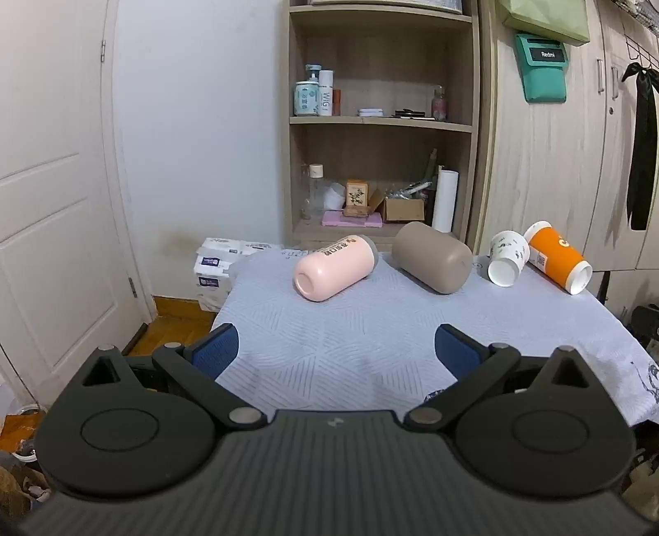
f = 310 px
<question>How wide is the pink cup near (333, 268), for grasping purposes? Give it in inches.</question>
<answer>roughly 2.4 in</answer>
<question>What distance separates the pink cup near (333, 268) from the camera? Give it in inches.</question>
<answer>roughly 14.8 in</answer>
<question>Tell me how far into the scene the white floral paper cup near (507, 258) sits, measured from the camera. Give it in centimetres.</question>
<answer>roughly 40.2 cm</answer>
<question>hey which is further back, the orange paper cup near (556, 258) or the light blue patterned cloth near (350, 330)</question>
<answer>the orange paper cup</answer>
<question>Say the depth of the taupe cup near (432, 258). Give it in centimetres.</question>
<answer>roughly 39.1 cm</answer>
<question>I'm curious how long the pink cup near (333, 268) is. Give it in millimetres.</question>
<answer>roughly 123 mm</answer>
